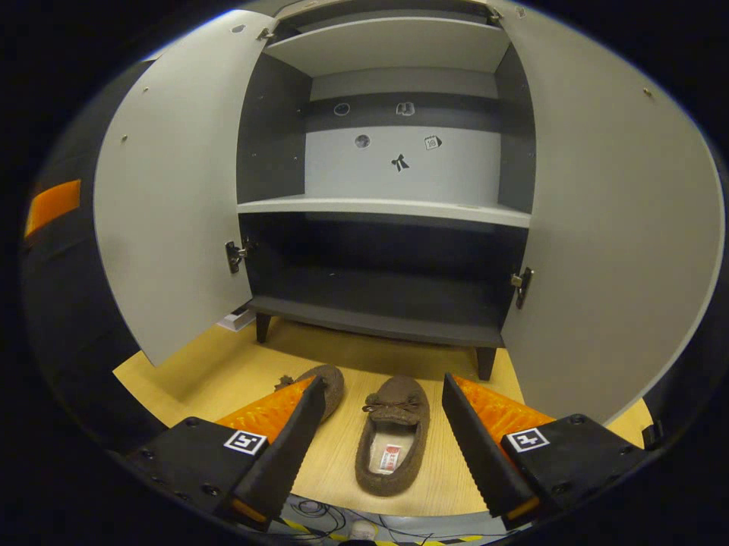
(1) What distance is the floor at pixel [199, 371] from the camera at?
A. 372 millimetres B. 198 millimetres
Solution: A
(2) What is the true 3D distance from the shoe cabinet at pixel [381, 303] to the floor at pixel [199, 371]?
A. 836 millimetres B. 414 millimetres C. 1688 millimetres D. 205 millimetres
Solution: B
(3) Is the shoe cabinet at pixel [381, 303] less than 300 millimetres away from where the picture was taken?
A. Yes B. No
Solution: B
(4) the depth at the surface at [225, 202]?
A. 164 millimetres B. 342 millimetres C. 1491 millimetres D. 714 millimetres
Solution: B
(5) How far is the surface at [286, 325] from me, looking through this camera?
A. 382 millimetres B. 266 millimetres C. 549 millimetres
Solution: C
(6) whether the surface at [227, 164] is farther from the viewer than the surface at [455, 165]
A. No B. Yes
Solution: A
